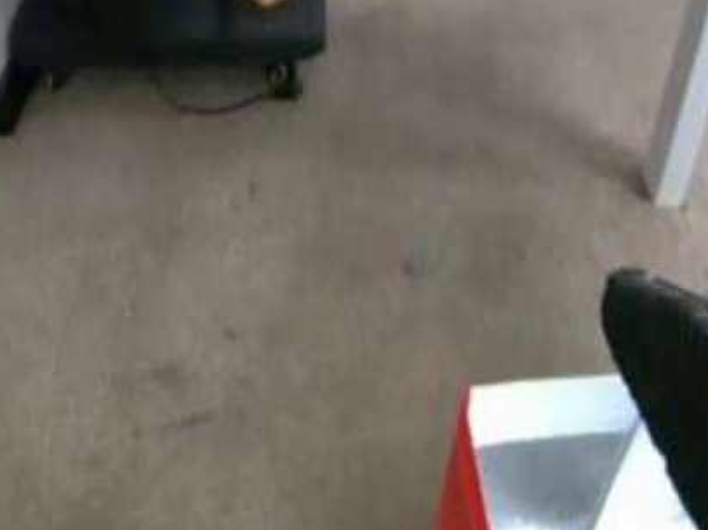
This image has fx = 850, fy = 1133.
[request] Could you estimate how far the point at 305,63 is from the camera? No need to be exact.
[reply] Looks like 116 cm.
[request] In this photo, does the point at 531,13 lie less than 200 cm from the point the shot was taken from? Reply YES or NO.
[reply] YES
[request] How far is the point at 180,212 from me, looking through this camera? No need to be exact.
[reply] That's 95 cm.
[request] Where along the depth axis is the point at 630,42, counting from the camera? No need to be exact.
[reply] Somewhere near 123 cm.
